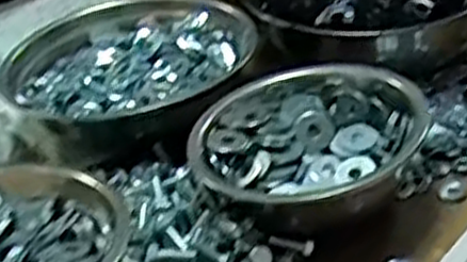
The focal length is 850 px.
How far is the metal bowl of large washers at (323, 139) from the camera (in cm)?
64.6
